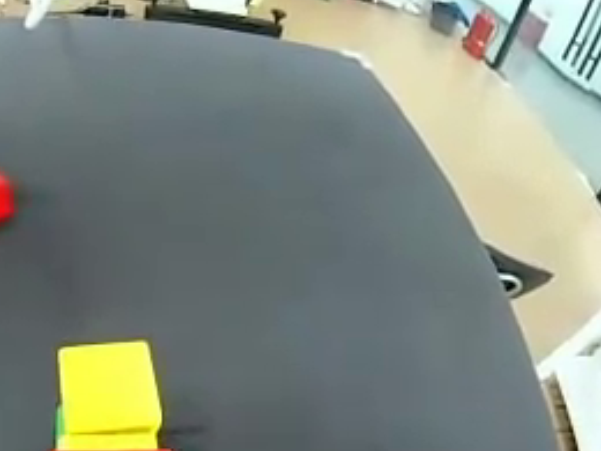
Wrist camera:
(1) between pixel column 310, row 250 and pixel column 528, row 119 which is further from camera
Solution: Pixel column 528, row 119.
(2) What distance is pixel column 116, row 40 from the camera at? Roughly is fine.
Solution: 19 in.
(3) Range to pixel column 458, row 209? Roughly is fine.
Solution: 19 in.
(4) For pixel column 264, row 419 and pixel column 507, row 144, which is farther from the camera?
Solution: Pixel column 507, row 144.
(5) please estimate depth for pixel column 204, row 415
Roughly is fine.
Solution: 9 in.
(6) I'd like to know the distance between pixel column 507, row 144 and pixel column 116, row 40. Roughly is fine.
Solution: 114 in.
